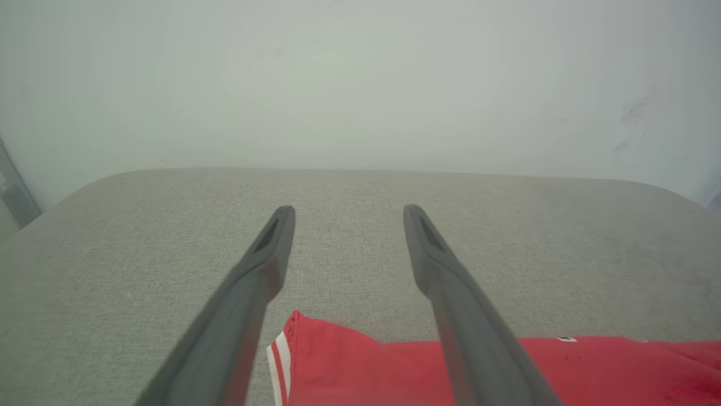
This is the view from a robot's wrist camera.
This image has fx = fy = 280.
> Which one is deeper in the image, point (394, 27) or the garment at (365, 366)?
point (394, 27)
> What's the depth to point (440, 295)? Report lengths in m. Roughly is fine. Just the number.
0.07
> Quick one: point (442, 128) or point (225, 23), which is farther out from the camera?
point (442, 128)
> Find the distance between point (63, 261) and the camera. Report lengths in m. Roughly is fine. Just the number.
0.26
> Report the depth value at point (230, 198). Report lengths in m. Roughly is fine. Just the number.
0.37
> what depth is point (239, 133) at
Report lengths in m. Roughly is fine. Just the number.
0.60
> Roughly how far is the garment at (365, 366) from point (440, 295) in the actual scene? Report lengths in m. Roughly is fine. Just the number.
0.14
